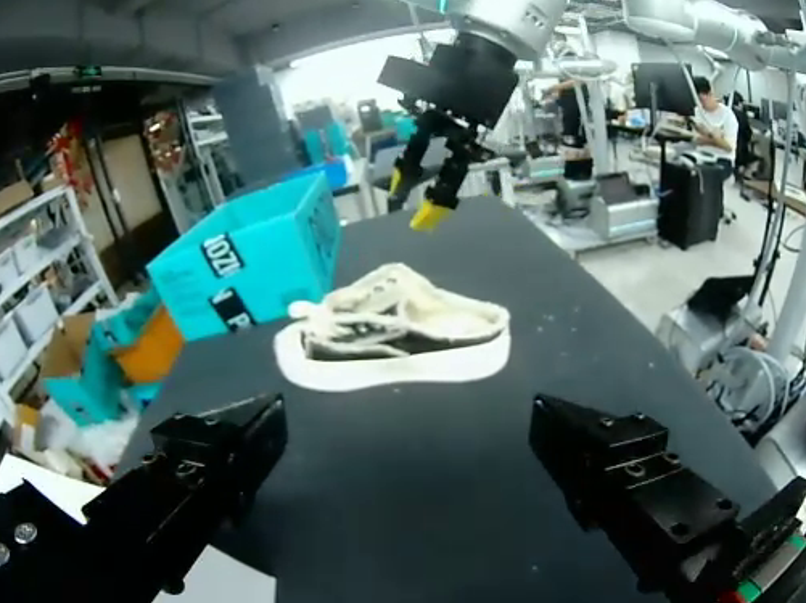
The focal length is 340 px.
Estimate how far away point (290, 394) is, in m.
0.365
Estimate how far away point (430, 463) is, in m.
0.257
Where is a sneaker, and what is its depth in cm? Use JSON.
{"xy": [391, 328], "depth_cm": 30.6}
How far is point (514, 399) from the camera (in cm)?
29.7
